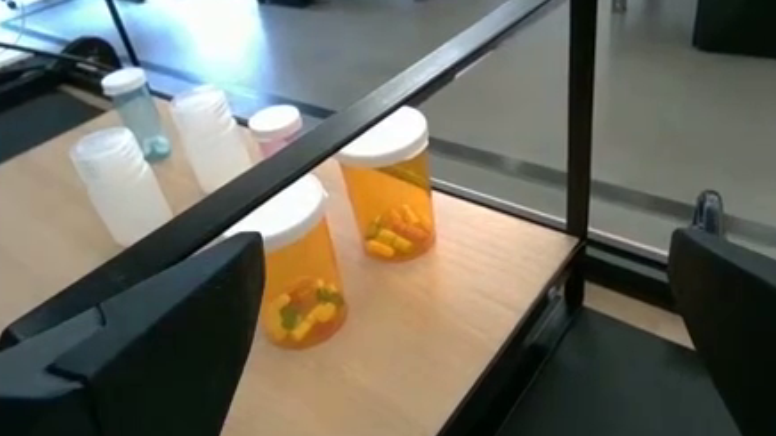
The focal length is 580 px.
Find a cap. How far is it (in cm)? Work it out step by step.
Location: (396, 139)
Edge pixels: (358, 167), (424, 119)
Span in the image = √((424 − 358)² + (167 − 119)²) = 82 px
Physical span ≈ 3.8 cm
Distance from the camera = focal length × physical span ÷ span in the image = 580 × 3.8 ÷ 82 = 26.9 cm
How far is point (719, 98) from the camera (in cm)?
219.7
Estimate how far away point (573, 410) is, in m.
0.255
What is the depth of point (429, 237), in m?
0.293
